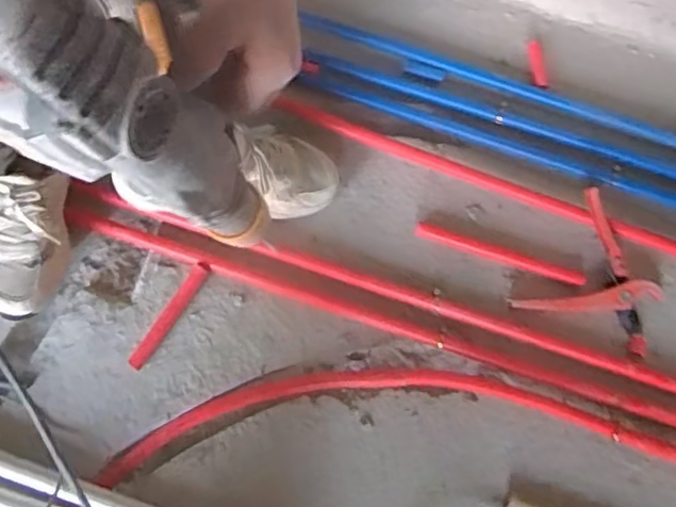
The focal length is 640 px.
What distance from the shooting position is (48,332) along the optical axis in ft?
2.795

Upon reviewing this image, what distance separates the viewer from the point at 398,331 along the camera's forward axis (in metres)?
0.863

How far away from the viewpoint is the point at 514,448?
33.10 inches

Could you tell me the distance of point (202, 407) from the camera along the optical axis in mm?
832

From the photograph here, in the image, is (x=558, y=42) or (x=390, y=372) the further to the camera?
(x=558, y=42)

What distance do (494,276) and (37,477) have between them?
640mm

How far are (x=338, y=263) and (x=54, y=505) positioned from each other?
0.466 metres

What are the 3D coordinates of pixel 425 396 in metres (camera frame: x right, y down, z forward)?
(0.115, 0.189, 0.851)

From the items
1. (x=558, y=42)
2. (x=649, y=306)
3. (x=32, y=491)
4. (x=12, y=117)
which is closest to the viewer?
(x=12, y=117)

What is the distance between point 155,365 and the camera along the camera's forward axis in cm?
83.8

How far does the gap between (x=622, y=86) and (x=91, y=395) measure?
37.48 inches

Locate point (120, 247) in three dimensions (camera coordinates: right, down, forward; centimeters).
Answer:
(-30.8, -0.8, 90.7)

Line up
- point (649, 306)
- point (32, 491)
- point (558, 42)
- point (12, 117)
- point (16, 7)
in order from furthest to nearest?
point (558, 42) > point (649, 306) > point (32, 491) > point (12, 117) > point (16, 7)

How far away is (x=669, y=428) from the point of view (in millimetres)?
852

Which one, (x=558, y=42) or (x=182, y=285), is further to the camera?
(x=558, y=42)

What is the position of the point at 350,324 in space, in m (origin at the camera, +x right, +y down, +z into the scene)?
(0.017, 0.097, 0.882)

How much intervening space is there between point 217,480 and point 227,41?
1.926 ft

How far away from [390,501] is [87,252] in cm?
53.1

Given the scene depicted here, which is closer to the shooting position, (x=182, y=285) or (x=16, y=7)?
(x=16, y=7)

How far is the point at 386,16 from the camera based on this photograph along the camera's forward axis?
104.5 centimetres

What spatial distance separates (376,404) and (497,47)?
589 mm

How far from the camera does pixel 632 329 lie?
898 millimetres

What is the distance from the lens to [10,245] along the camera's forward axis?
793 millimetres
